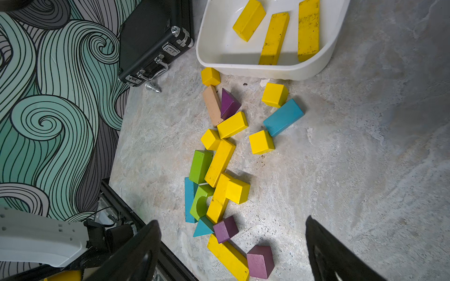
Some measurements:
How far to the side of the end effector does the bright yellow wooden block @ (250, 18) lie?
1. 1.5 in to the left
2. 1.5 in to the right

2.

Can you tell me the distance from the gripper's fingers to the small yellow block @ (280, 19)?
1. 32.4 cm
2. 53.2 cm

1.

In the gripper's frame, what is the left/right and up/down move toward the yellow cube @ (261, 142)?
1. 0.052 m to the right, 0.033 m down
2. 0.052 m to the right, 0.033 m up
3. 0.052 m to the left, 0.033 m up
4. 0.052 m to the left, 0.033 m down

1.

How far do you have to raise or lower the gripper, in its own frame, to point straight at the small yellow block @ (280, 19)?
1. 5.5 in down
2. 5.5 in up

2.

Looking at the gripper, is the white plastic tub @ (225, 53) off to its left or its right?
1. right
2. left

2.

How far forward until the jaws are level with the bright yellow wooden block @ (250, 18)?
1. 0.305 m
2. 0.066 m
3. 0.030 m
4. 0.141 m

1.

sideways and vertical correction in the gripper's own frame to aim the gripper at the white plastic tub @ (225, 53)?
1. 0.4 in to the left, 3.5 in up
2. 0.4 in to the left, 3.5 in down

1.

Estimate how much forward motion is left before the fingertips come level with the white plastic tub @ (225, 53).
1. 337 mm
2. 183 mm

1.

